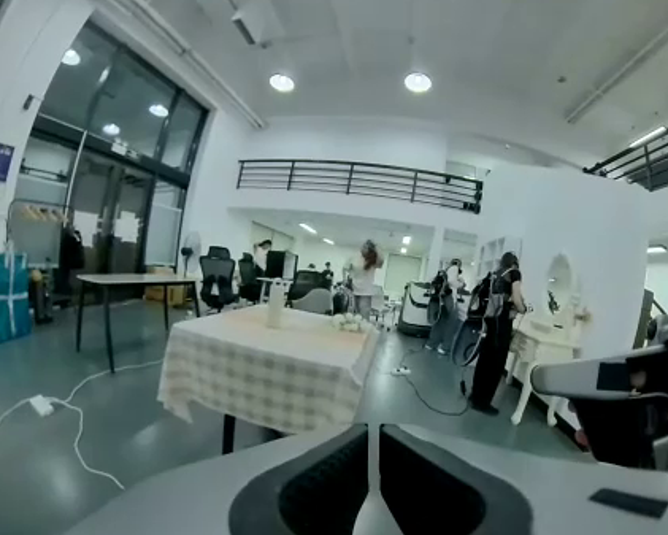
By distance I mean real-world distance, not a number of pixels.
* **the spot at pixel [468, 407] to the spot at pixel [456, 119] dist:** 599 centimeters
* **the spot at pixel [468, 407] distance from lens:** 167 centimeters
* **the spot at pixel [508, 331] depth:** 161 centimeters
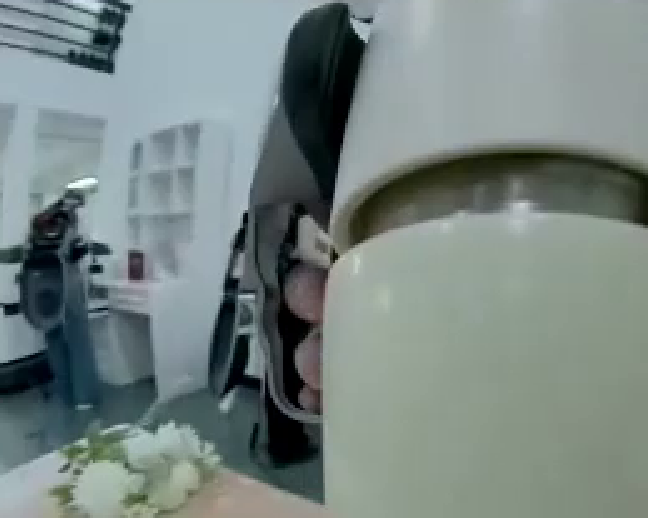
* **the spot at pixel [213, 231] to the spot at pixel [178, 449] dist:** 278 centimeters
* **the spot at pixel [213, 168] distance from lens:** 312 centimeters
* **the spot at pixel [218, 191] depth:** 313 centimeters
